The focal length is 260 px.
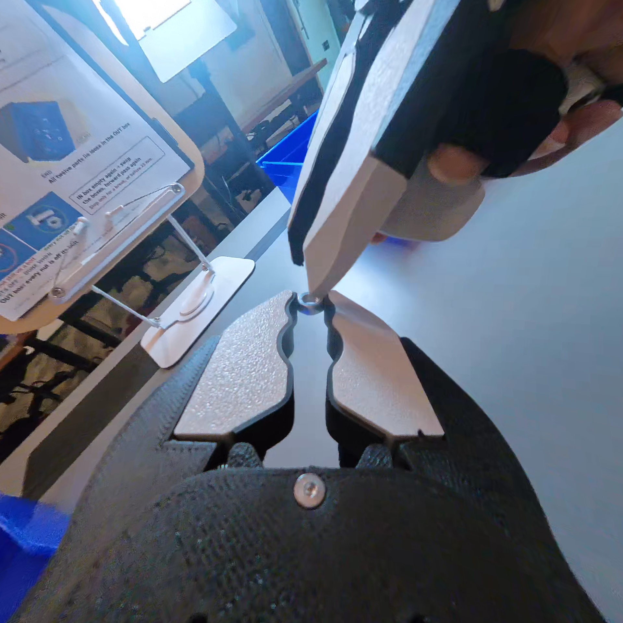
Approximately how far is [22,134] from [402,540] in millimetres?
477

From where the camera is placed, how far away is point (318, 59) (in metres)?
4.648

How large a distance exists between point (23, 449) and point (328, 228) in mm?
687

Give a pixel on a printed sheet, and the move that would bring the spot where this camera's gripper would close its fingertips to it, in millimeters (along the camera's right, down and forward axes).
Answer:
[84, 151], offset (-275, -185, 172)

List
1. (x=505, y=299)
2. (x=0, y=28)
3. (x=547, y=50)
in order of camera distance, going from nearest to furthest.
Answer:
(x=547, y=50) → (x=505, y=299) → (x=0, y=28)

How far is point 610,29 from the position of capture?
0.241 feet

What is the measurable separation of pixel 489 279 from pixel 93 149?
46.7 cm

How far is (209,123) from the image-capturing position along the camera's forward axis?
69.86 inches

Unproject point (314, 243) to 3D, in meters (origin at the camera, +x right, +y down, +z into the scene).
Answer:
(0.001, -0.025, 0.098)

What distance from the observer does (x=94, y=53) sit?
31.9 cm

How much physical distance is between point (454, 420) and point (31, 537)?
0.909 ft

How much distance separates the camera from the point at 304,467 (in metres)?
0.210

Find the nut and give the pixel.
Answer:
(311, 299)

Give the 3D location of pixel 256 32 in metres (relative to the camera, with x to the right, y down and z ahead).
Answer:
(-0.779, -3.948, 3.704)

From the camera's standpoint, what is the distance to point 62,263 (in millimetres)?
307

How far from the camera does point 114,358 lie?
50.9cm

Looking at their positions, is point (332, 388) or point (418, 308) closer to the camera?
point (332, 388)

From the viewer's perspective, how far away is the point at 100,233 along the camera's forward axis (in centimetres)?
32.6

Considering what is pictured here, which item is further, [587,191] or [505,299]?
[587,191]
